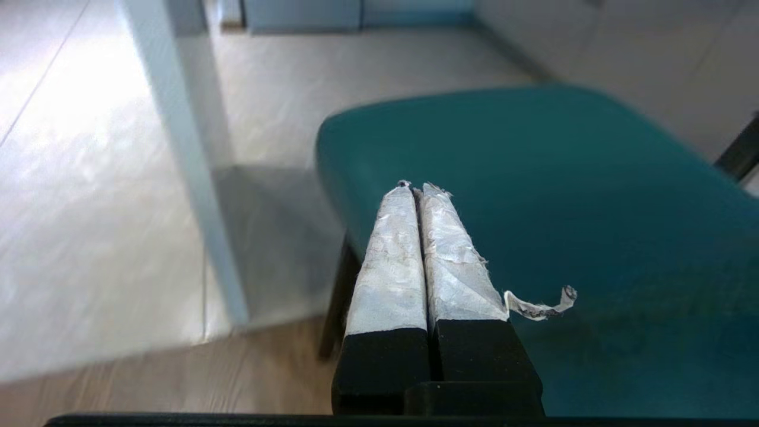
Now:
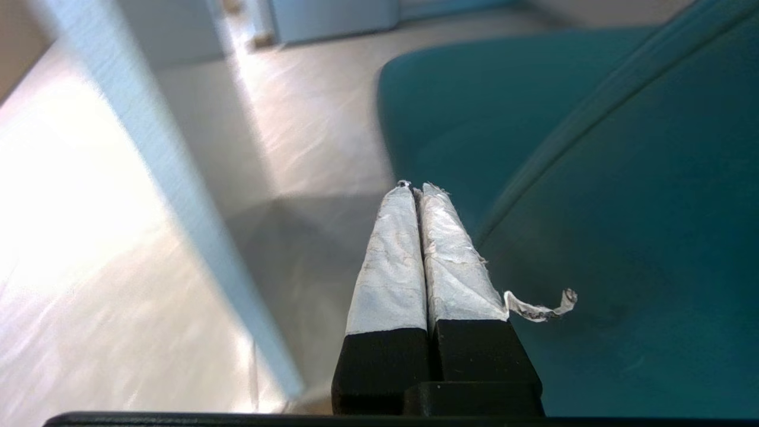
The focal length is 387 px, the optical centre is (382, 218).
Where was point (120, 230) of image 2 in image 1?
[81, 177]
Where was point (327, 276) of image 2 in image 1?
[277, 232]
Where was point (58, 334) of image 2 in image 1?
[16, 261]
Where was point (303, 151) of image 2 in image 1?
[264, 128]
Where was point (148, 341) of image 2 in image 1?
[107, 273]
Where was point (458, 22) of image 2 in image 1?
[417, 34]
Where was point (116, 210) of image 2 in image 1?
[77, 159]
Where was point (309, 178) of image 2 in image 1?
[268, 151]
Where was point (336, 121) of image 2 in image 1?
[297, 105]
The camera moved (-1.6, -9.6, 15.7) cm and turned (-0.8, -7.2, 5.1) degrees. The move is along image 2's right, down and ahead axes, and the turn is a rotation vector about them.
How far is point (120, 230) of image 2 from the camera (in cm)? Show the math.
Match in image 1: (81, 177)
Lens distortion: small
Without the rotation = (81, 177) rotated by (0.8, 7.2, -5.1) degrees = (150, 198)
Shift in y = 198 − 230 = -32 px
Pixels from centre = 198 − 218 = -20 px
Depth = (focal length × move down − pixels from centre × move ahead) ÷ shift = (387 × (-9.6) − (-20) × 15.7) ÷ (-32) = (-3715.2 − (-314)) ÷ (-32) = -3401.2 ÷ (-32) = 106.3 cm
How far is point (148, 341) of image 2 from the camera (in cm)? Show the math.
Match in image 1: (107, 273)
Lens distortion: small
Without the rotation = (107, 273) rotated by (0.8, 7.2, -5.1) degrees = (180, 284)
Shift in y = 284 − 341 = -57 px
Pixels from centre = 284 − 218 = 66 px
Depth = (focal length × move down − pixels from centre × move ahead) ÷ shift = (387 × (-9.6) − 66 × 15.7) ÷ (-57) = (-3715.2 − 1036.2) ÷ (-57) = -4751.4 ÷ (-57) = 83.4 cm
